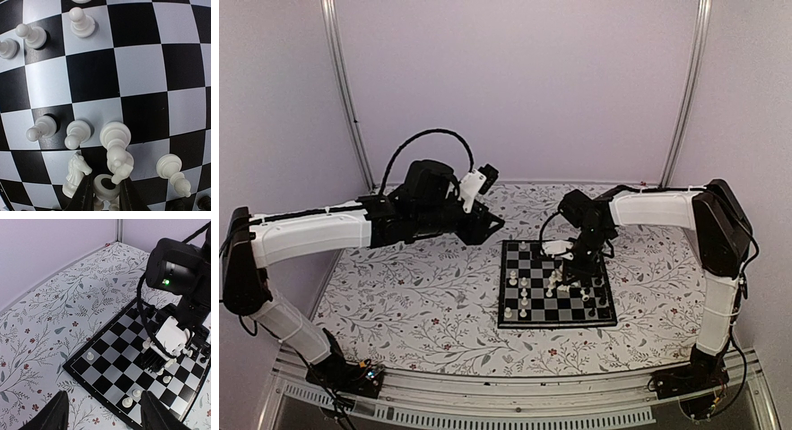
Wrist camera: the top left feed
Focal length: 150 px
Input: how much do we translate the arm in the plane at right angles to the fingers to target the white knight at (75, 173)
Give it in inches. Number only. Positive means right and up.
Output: [-0.8, 0.1]
